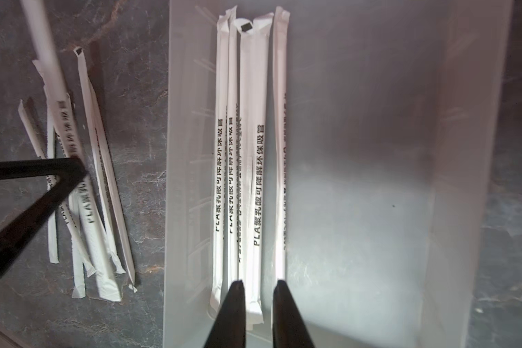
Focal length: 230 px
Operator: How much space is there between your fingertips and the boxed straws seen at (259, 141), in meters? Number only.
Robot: 0.111
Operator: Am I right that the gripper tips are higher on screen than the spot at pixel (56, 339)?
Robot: yes
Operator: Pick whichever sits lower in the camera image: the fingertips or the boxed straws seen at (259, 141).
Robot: the fingertips
